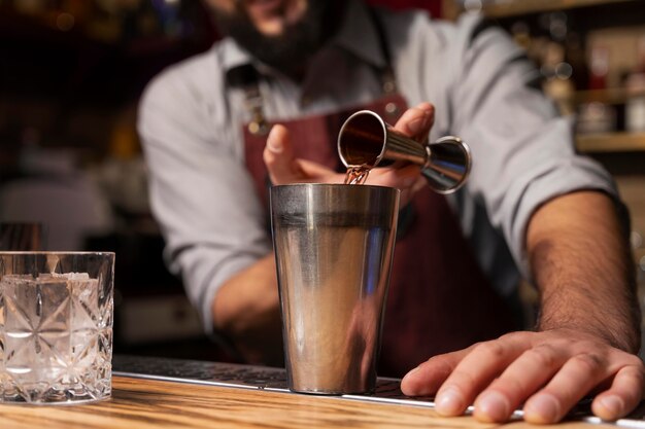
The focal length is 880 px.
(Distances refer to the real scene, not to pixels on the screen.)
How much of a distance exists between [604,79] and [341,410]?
2.63 m

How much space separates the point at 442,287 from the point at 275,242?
1.03 m

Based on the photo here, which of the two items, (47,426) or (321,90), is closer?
(47,426)

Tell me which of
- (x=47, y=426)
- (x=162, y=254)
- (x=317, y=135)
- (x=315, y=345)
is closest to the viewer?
(x=47, y=426)

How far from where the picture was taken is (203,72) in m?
1.91

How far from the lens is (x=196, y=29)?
3.47 metres

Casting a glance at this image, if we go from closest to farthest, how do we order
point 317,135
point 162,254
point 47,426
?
point 47,426
point 317,135
point 162,254

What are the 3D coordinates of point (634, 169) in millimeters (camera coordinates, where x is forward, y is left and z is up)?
(3117, -1103, 160)

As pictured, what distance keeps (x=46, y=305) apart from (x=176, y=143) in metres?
1.20

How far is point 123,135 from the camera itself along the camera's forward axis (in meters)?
3.98

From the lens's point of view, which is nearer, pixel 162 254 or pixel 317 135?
pixel 317 135

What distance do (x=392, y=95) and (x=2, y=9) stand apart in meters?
1.95

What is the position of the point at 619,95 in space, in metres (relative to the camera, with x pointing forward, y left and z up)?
(2.93, -0.99, 0.40)

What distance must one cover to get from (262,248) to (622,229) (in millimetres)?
719

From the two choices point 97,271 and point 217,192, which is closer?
point 97,271

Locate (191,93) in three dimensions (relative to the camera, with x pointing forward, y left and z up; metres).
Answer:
(1.89, 0.28, 0.26)

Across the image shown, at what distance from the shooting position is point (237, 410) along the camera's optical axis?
66 cm

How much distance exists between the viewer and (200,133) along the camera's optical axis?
1.86 metres

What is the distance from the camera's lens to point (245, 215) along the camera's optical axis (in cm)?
176

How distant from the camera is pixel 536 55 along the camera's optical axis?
10.2 ft

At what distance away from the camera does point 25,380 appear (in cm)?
71

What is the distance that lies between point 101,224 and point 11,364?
9.69 feet

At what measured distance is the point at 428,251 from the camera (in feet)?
5.76
